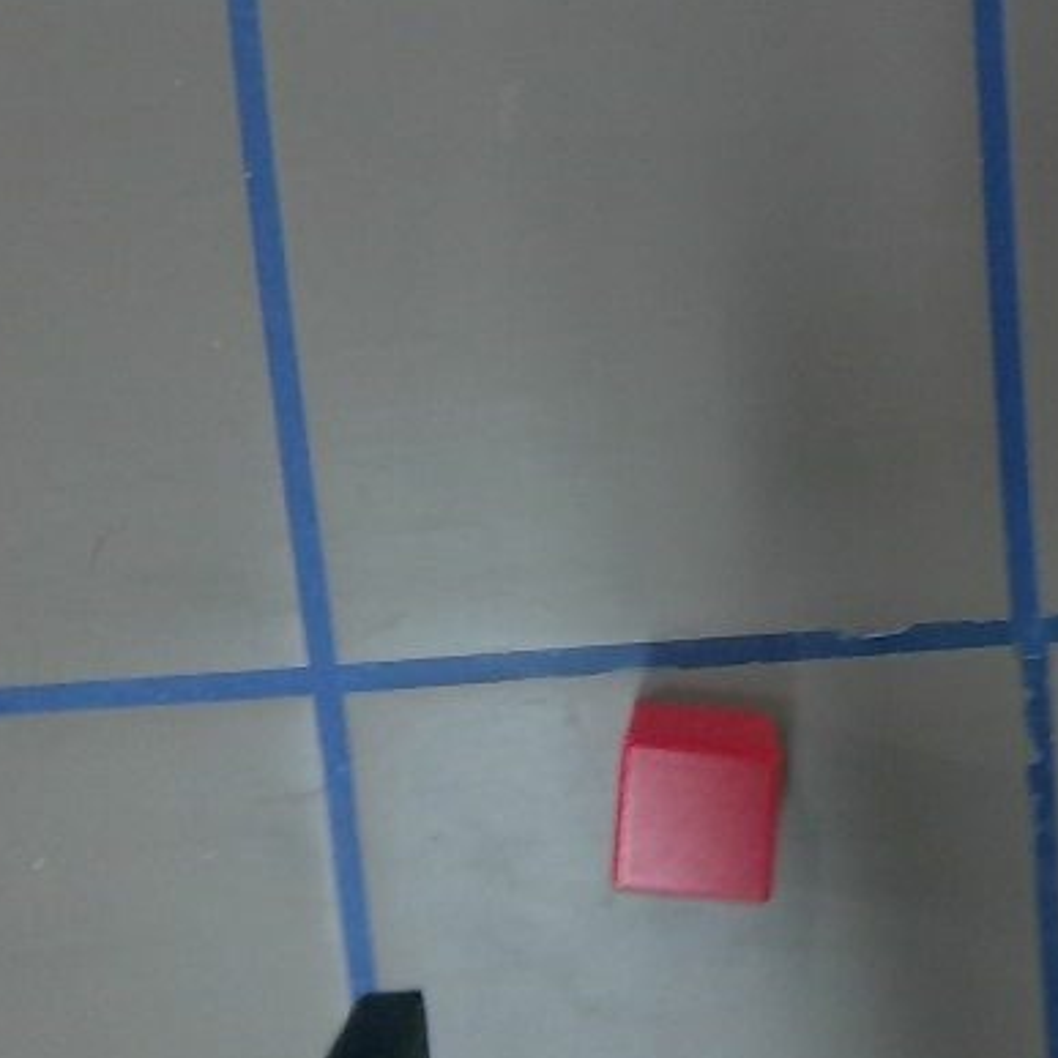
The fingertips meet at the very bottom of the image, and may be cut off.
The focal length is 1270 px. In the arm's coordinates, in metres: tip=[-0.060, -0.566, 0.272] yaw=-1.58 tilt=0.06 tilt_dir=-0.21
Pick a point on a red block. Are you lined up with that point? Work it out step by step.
Red block: at (703, 769)
Spot straight below the gripper: (741, 686)
Error right in the image ~ -0.013 m
Error up in the image ~ -0.017 m
Image right, in the arm's axes = (cos(yaw), sin(yaw)) = (cos(-1.58), sin(-1.58)) = (-0.009, -1.000)
Image up, in the arm's axes = (-sin(yaw), cos(yaw)) = (1.000, -0.009)
Move = error right * image right + error up * image up = -0.013 * (-0.009, -1.000) + (-0.017) * (1.000, -0.009) = (-0.017, 0.013) m
Target = tip + move = (-0.060, -0.566) + (-0.017, 0.013) = (-0.077, -0.553) m
Distance to move = sqrt((-0.017)**2 + 0.013**2) = 0.021 m
Lined up (within 0.02 m)? 0.021 >= 0.02, so no
